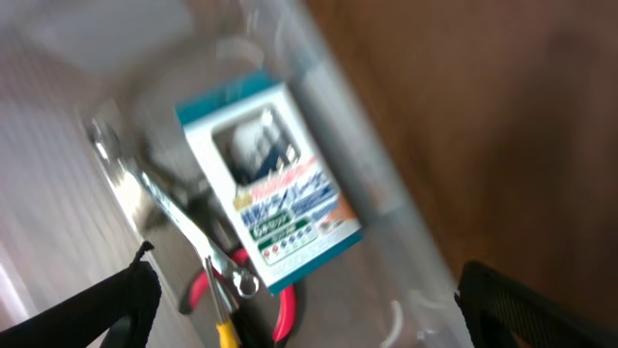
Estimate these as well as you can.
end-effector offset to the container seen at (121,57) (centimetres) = left 14.6 / up 5.2 / forward 18.6
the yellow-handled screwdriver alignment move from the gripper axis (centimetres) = left 5.7 / down 12.1
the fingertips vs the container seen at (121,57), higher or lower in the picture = lower
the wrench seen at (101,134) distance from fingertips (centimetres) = 22.7
